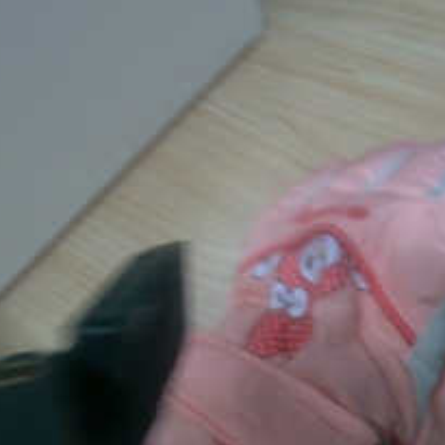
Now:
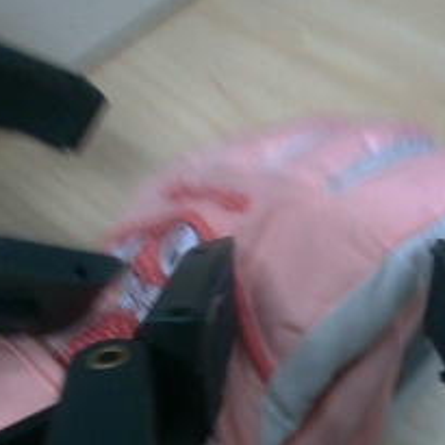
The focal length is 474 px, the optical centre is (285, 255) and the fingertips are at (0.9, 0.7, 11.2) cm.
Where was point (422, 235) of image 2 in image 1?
out of view
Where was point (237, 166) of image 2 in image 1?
[346, 188]
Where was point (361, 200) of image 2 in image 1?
out of view
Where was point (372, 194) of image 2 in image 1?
out of view
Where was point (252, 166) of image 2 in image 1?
[359, 186]
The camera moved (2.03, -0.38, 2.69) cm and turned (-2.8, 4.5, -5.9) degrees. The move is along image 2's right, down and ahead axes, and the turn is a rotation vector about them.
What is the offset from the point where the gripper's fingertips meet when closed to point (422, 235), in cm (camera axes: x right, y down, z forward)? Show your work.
In image 1: out of view, so can't triangulate
Depth by eye: about 9.5 cm
Right of the camera = (x - centre x) * depth / focal length = (422 - 285) * 9.5 / 474 = 2.7 cm
Down from the camera = (y - centre y) * depth / focal length = (235 - 255) * 9.5 / 474 = -0.4 cm
Offset = (right, down, depth) - fingertips = (2.7, -0.4, 9.5) - (0.9, 0.7, 11.2) = (1.8, -1.1, -1.7) cm
Between the fingers? maybe
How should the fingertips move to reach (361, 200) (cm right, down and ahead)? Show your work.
In image 1: out of view, so can't triangulate
Depth by eye: about 10.0 cm
Right of the camera = (x - centre x) * depth / focal length = (361 - 285) * 10.0 / 474 = 1.6 cm
Down from the camera = (y - centre y) * depth / focal length = (200 - 255) * 10.0 / 474 = -1.2 cm
Offset = (right, down, depth) - fingertips = (1.6, -1.2, 10.0) - (0.9, 0.7, 11.2) = (0.7, -1.9, -1.2) cm
Between the fingers? no
